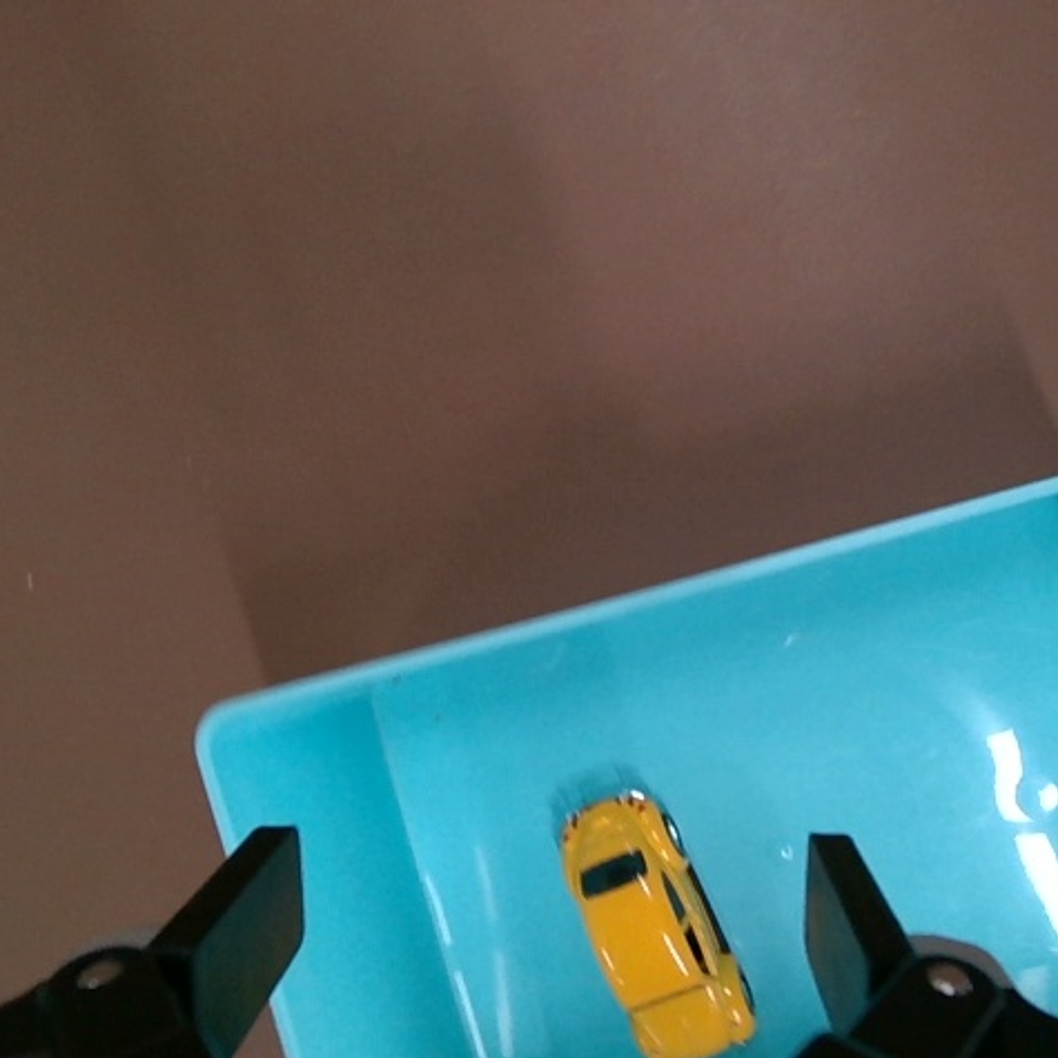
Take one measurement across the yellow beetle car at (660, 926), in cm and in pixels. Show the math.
Actual span ≈ 4.7 cm
Edge pixels: (597, 955), (708, 904)
Span in pixels = sqrt((708 - 597)^2 + (955 - 904)^2) = 122 px
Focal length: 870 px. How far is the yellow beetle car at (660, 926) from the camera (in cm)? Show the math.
Depth = focal length * actual span / span in pixels = 870 * 4.7 / 122 = 33.5 cm
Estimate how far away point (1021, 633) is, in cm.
32.5
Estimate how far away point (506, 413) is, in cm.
35.1
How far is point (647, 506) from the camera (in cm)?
34.4
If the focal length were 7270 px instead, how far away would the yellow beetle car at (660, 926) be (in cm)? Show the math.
Depth = focal length * actual span / span in pixels = 7270 * 4.7 / 122 = 280.1 cm
